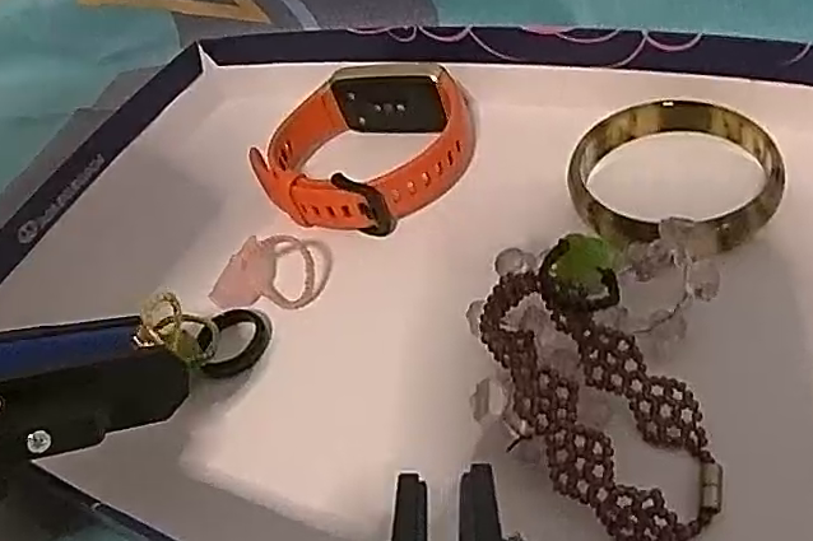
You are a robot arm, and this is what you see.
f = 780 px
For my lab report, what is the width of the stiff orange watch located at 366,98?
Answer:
Around 2.7 in
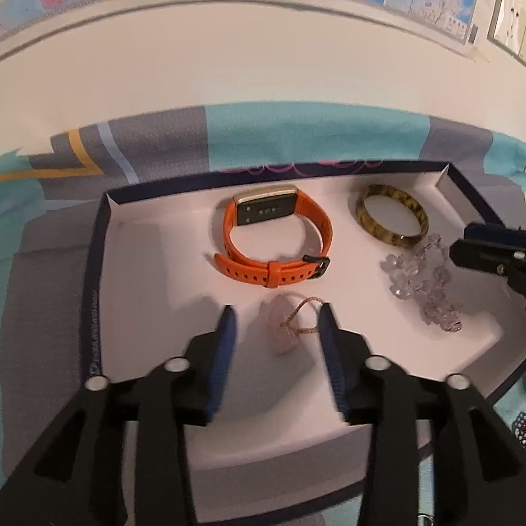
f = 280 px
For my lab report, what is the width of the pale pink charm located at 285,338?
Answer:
Around 0.6 in
